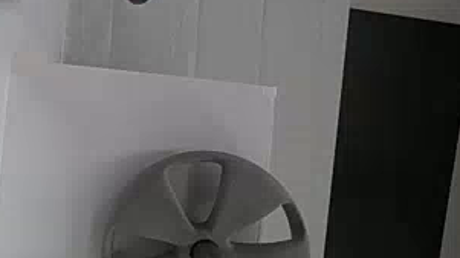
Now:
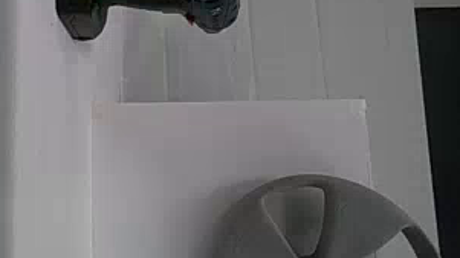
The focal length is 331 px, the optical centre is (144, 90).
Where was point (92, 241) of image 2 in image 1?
out of view
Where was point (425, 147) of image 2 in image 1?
[333, 137]
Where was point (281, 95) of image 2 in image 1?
[218, 75]
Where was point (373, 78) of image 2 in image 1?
[302, 70]
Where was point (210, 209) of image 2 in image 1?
[118, 175]
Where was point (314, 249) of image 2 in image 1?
[206, 217]
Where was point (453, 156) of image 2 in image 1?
[353, 147]
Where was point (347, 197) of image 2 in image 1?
[240, 174]
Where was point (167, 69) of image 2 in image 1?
[111, 35]
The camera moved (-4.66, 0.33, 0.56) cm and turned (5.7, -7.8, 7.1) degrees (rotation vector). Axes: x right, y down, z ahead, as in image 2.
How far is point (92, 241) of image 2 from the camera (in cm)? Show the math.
In image 1: out of view, so can't triangulate
Depth ≈ 46.0 cm
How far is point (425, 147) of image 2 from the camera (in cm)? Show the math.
In image 1: (333, 137)
Lens distortion: small
Without the rotation = (333, 137) rotated by (-5.7, 7.8, -7.1) degrees = (409, 148)
Parallax in x = 409 − 425 = -16 px
Pixels from centre = 409 − 144 = 265 px
Depth = (focal length × move right − pixels from centre × move ahead) ÷ parallax = (331 × (-4.66) − 265 × 0.56) ÷ (-16) = (-1542.46 − 148.4) ÷ (-16) = -1690.86 ÷ (-16) = 105.7 cm
